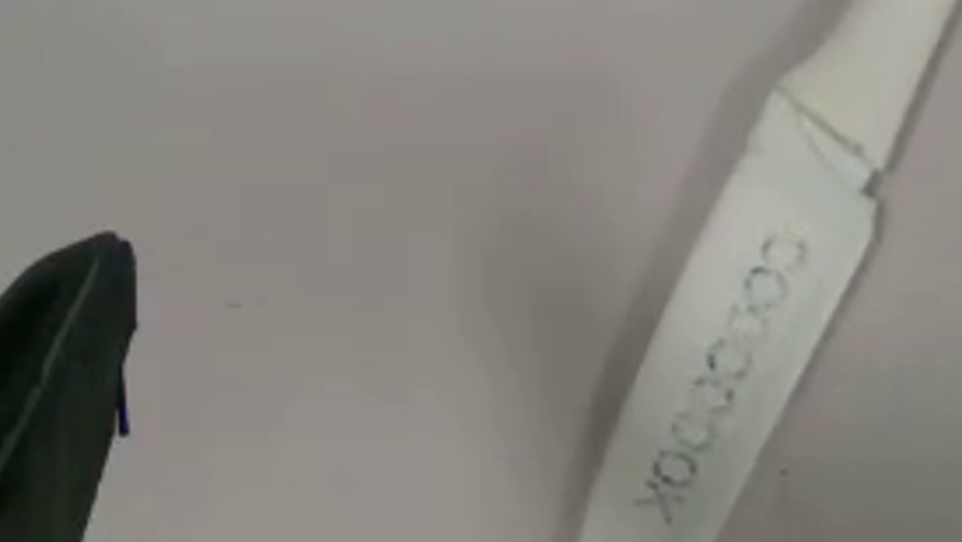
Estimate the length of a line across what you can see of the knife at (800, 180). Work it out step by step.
Actual size ≈ 2.9 cm
Opposite edges: (742, 153), (875, 215)
Size in pixels = sqrt((875 - 742)^2 + (215 - 153)^2) = 147 px
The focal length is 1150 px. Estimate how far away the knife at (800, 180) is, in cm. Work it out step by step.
Distance = focal length * actual size / size in pixels = 1150 * 2.9 / 147 = 22.7 cm
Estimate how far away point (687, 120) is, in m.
0.24
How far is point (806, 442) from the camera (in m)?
0.23
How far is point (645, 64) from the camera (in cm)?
23.9
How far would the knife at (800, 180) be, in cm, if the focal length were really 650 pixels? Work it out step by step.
Distance = focal length * actual size / size in pixels = 650 * 2.9 / 147 = 12.8 cm
